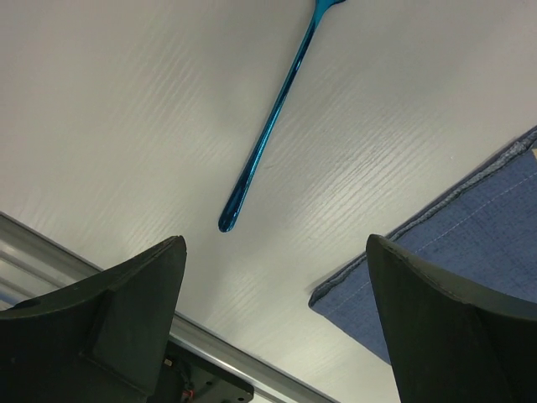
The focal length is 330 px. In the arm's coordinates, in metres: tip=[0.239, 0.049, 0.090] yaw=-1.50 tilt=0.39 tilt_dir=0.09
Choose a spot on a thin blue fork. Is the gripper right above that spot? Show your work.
Thin blue fork: pixel (228, 218)
Spot straight below the gripper: (276, 175)
Gap right in the image ~ -0.034 m
Gap up in the image ~ -0.034 m
Image right, in the arm's axes = (cos(yaw), sin(yaw)) = (cos(-1.50), sin(-1.50)) = (0.071, -0.997)
Image up, in the arm's axes = (-sin(yaw), cos(yaw)) = (0.997, 0.071)
Move = gap right * image right + gap up * image up = -0.034 * (0.071, -0.997) + (-0.034) * (0.997, 0.071) = (-0.036, 0.031) m
New position = tip + move = (0.239, 0.049) + (-0.036, 0.031) = (0.203, 0.080) m
Length of the move = sqrt((-0.036)**2 + 0.031**2) = 0.048 m
Lined up (within 0.02 m)? 0.048 >= 0.02, so no
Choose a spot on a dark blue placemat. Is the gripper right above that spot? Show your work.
Dark blue placemat: pixel (478, 231)
Spot straight below the gripper: (276, 175)
Gap right in the image ~ 0.144 m
Gap up in the image ~ -0.040 m
Image right, in the arm's axes = (cos(yaw), sin(yaw)) = (cos(-1.50), sin(-1.50)) = (0.071, -0.997)
Image up, in the arm's axes = (-sin(yaw), cos(yaw)) = (0.997, 0.071)
Move = gap right * image right + gap up * image up = 0.144 * (0.071, -0.997) + (-0.040) * (0.997, 0.071) = (-0.030, -0.146) m
New position = tip + move = (0.239, 0.049) + (-0.030, -0.146) = (0.209, -0.097) m
Length of the move = sqrt((-0.030)**2 + (-0.146)**2) = 0.149 m
Lined up (within 0.02 m)? 0.149 >= 0.02, so no
